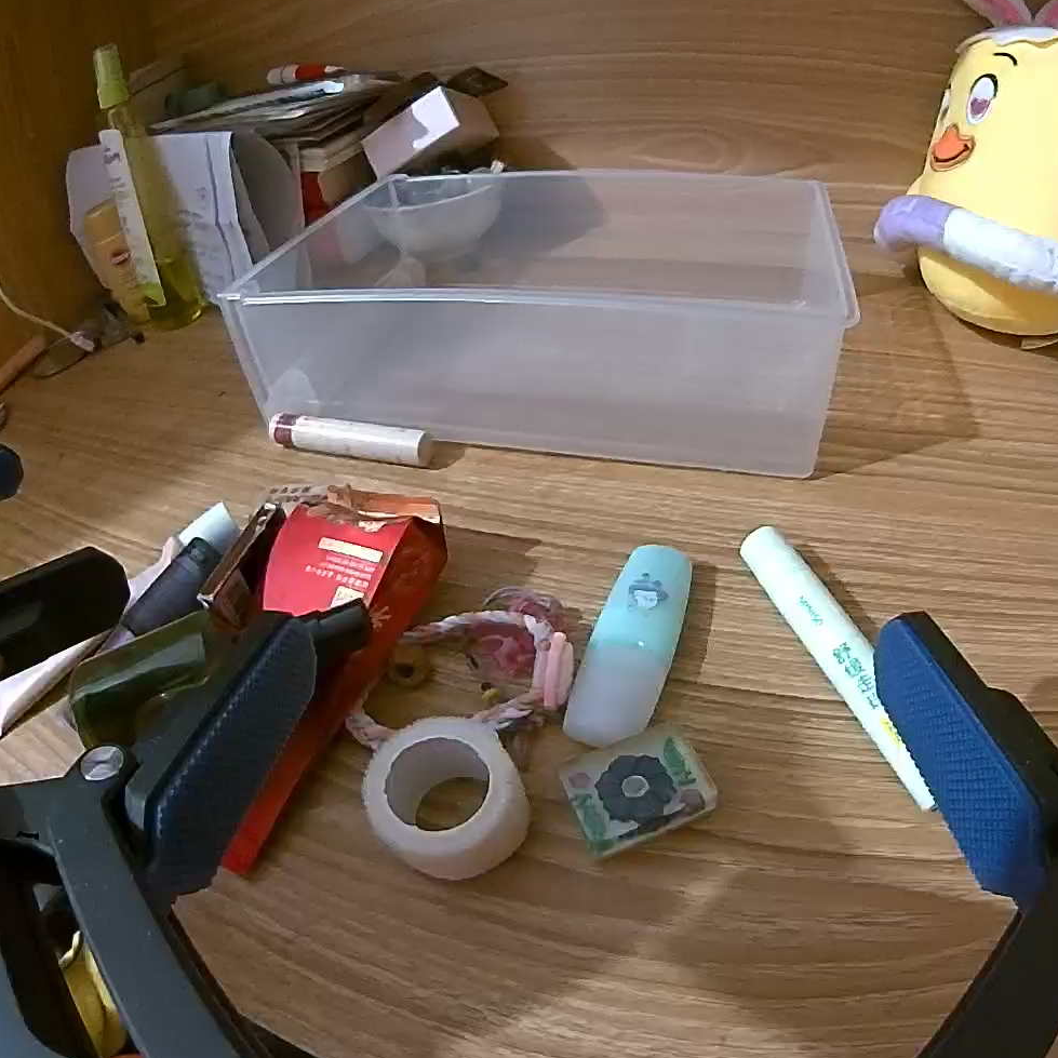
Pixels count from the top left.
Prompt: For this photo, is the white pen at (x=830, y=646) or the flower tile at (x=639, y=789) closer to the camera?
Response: the flower tile

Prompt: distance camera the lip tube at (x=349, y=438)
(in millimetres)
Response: about 277 mm

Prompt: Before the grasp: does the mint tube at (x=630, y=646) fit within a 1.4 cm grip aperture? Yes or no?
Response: no

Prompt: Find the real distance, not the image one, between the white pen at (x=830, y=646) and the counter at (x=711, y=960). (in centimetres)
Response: about 9.4 cm

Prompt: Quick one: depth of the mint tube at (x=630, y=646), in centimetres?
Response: about 18.4 cm

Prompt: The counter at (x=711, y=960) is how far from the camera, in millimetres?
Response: about 120 mm

